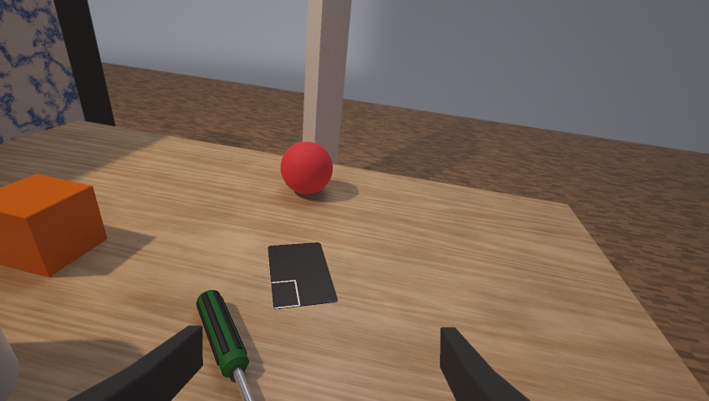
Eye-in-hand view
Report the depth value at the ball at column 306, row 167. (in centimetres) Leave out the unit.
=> 42.3
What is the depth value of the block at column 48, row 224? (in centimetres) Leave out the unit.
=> 28.2
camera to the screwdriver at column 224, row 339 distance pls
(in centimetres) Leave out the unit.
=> 23.7
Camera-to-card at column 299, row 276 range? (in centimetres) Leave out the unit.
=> 32.5
